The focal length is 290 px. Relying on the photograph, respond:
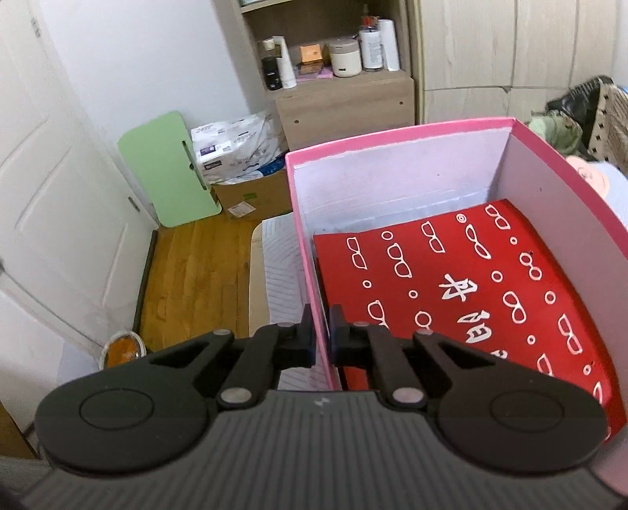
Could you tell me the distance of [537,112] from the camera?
869 mm

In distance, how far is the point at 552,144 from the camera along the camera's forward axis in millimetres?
828

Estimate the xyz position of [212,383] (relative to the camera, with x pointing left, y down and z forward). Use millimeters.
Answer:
(29, 38, 69)

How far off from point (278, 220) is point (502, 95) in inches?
40.26

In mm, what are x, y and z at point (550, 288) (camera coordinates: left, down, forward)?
(-184, 37, 179)

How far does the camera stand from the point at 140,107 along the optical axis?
102.7 centimetres

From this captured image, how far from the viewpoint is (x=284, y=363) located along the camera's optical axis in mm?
91

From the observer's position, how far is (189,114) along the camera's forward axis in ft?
3.656

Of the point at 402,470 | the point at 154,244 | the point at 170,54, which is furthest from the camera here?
the point at 154,244

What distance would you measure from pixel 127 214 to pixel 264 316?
1.330 m

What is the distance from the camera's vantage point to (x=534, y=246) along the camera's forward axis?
0.678 ft

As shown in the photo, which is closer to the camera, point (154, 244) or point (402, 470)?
point (402, 470)

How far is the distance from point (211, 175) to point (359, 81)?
66.3 centimetres

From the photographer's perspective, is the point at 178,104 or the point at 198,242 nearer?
the point at 178,104

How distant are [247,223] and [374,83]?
0.844 metres

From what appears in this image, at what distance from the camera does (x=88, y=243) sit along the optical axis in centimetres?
89.7

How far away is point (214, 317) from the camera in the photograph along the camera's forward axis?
3.484 feet

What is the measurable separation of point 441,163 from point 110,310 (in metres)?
1.238

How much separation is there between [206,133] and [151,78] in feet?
1.297

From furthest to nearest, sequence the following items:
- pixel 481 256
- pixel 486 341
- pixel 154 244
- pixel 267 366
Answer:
pixel 154 244, pixel 481 256, pixel 486 341, pixel 267 366

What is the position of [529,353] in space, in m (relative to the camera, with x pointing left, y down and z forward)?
(-0.147, 0.077, 0.156)

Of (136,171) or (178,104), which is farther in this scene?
(136,171)

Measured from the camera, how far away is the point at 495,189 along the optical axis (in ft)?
0.834
